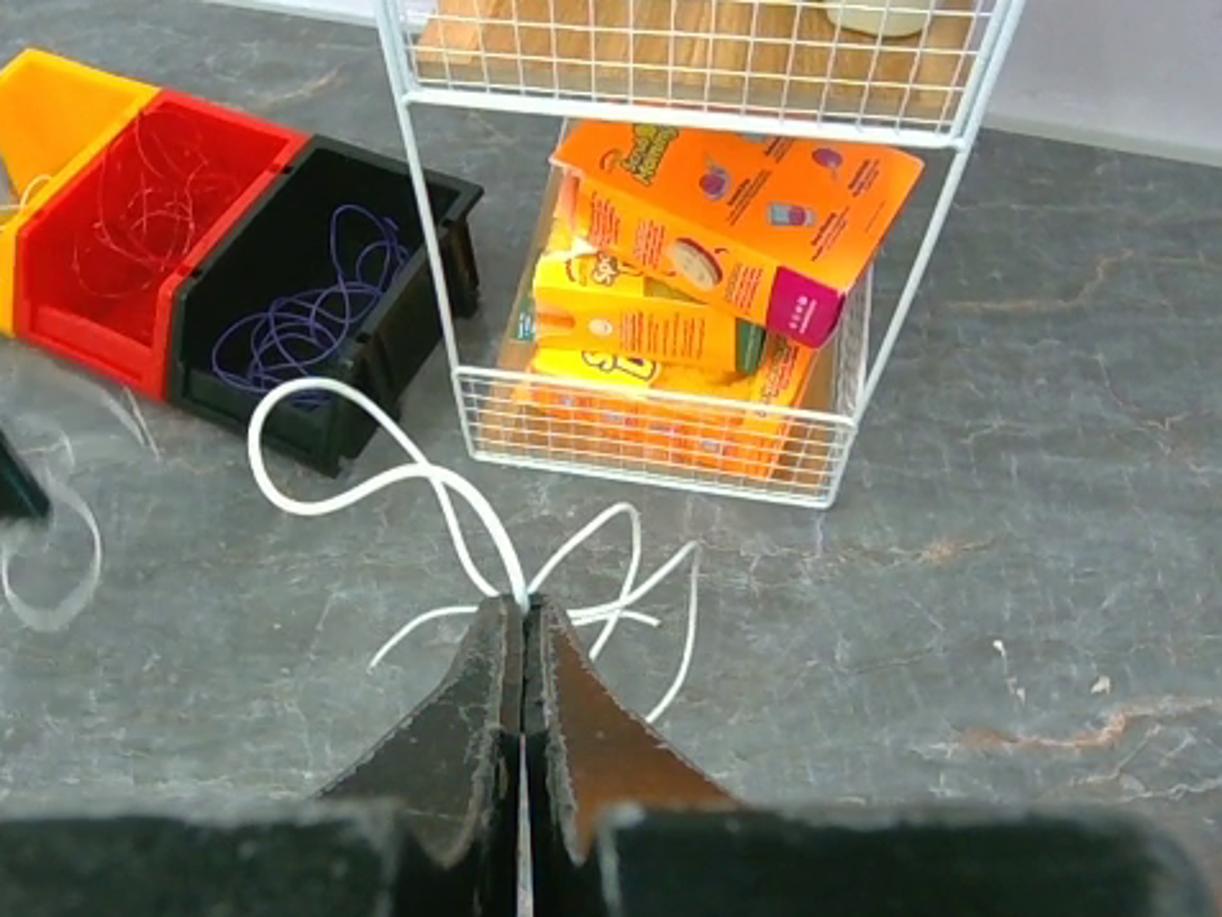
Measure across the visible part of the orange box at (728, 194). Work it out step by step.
Physical size ~ 15.2 cm
Edge pixels: (574, 128), (873, 256)
Size in the image = sqrt((873 - 574)**2 + (256 - 128)**2) = 325 px
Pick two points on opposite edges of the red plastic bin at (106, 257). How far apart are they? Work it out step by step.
Physical size ~ 18.2 cm
Edge pixels: (68, 358), (209, 102)
Size in the image = sqrt((209 - 68)**2 + (358 - 102)**2) = 292 px
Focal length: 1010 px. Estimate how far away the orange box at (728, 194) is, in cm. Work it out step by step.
Depth = focal length * physical size / size in the image = 1010 * 15.2 / 325 = 47.2 cm
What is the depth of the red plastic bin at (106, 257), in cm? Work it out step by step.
Depth = focal length * physical size / size in the image = 1010 * 18.2 / 292 = 63.0 cm
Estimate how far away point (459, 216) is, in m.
0.557
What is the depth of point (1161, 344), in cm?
56.8
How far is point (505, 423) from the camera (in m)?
0.557
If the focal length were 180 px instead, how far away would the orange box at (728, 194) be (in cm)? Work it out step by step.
Depth = focal length * physical size / size in the image = 180 * 15.2 / 325 = 8.4 cm
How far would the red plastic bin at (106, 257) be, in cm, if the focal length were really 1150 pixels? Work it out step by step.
Depth = focal length * physical size / size in the image = 1150 * 18.2 / 292 = 71.7 cm
